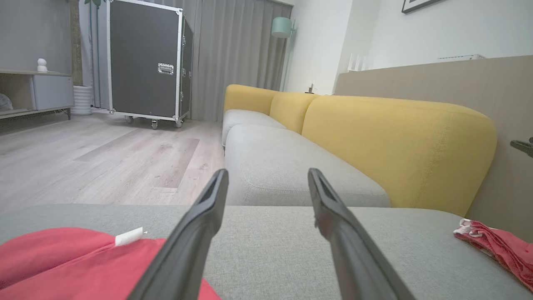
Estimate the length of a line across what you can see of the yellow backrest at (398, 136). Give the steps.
Real span ≈ 41.6 cm
Endpoints: (390, 199), (404, 100)
Apparent span = √((404 − 390)² + (199 − 100)²) = 100 px
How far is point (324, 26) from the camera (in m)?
2.12
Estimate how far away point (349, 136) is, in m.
1.07
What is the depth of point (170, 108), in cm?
232.8
